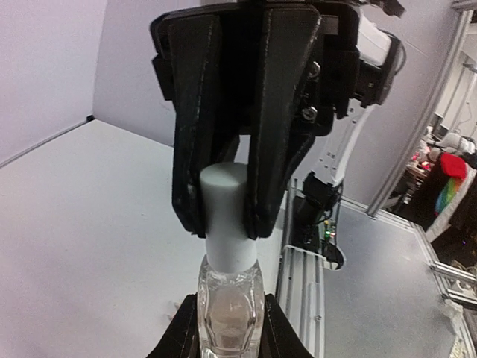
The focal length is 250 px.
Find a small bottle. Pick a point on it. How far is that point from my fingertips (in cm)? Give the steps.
Where the fingertips would meet: at (233, 302), depth ≈ 9.4 cm
Small bottle: at (231, 296), depth ≈ 7.6 cm
Forward = object depth - fingertip depth = 7.6 - 9.4 = -1.8 cm
Right of the fingertips ≈ -0.1 cm
Down from the fingertips ≈ -1.2 cm
Straight-line distance = √(forward² + right² + down²) = √((-1.8)² + (-0.1)² + (-1.2)²) = 2.2 cm
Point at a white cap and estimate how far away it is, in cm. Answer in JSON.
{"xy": [231, 250], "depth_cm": 7.5}
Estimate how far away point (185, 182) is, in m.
0.07
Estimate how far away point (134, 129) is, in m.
0.84
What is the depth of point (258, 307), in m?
0.08
